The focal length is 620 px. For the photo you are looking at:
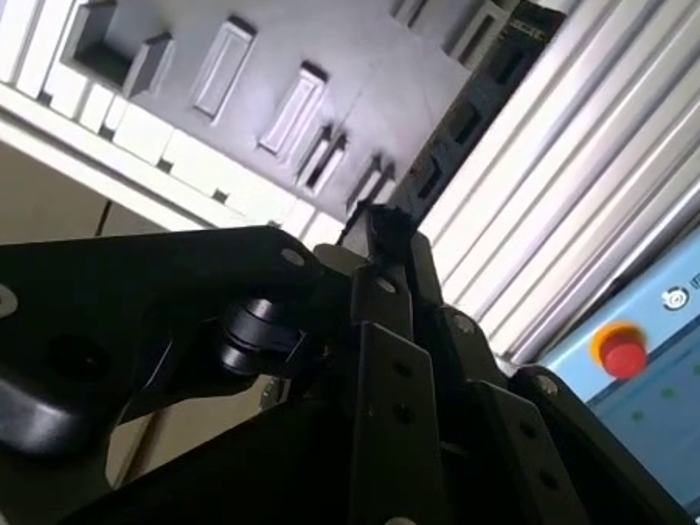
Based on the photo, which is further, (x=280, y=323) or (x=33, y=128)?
(x=33, y=128)

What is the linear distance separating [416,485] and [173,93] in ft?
1.122

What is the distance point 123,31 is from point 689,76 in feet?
1.093

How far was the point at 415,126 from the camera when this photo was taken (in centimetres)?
37.4

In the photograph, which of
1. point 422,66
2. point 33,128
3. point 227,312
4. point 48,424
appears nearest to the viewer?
point 48,424

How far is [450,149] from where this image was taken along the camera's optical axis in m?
0.156

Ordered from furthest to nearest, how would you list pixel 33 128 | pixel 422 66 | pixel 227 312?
pixel 33 128
pixel 422 66
pixel 227 312

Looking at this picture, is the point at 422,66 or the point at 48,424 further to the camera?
the point at 422,66

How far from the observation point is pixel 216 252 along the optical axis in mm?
102

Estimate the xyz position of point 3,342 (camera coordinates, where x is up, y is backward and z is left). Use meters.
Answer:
(-0.009, -0.068, 0.038)

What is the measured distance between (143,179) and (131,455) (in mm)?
240

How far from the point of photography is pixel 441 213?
40.7 cm

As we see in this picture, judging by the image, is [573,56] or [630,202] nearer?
[573,56]

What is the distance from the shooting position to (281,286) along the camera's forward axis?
10.3cm

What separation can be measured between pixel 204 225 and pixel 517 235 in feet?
0.694

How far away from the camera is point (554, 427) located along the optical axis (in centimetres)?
10.4

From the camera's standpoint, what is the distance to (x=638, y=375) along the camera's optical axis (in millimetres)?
424

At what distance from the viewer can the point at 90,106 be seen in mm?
381

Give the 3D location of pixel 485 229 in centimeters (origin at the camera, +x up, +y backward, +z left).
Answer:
(2.2, -41.1, -9.1)

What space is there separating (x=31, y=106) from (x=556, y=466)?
15.49 inches

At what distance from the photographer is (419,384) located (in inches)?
3.55

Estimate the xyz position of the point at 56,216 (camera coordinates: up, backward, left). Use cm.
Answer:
(3.1, -41.9, 19.7)
